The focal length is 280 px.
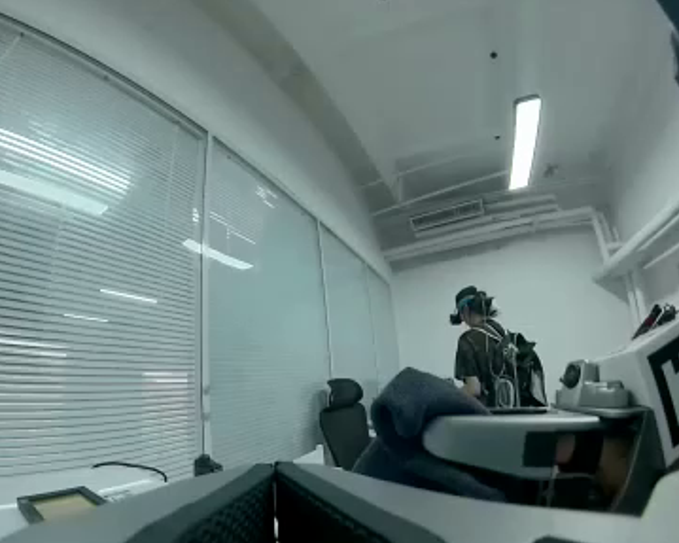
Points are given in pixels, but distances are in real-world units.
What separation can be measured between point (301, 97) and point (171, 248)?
2037 mm

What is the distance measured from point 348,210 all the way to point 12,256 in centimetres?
277.4

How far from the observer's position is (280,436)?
47.78 inches

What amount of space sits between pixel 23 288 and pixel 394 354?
3.328 m

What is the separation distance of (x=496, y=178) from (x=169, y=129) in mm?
3377

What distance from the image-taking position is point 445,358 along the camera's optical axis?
3.209m

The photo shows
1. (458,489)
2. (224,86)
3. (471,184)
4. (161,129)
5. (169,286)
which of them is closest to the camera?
(458,489)

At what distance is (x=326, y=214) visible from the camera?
7.949 feet

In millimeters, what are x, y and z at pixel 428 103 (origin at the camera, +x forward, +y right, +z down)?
(2502, 845, -1517)

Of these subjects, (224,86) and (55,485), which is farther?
(224,86)

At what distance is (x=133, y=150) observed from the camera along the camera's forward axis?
0.902m

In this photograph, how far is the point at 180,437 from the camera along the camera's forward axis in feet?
2.448

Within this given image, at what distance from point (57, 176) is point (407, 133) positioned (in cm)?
287.7

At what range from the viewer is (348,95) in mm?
2376

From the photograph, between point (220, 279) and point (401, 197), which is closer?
point (220, 279)

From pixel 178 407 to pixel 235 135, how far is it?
1.480 m

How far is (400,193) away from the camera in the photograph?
362.7 centimetres

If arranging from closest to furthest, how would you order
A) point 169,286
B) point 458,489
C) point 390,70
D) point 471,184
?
point 458,489 < point 169,286 < point 390,70 < point 471,184

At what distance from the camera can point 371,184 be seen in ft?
11.374

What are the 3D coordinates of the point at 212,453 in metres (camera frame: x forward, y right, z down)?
(0.835, -0.440, 0.666)

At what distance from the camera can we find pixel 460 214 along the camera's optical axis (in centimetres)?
343.1

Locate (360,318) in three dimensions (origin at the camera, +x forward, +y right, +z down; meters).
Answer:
(2.570, 0.193, 0.420)
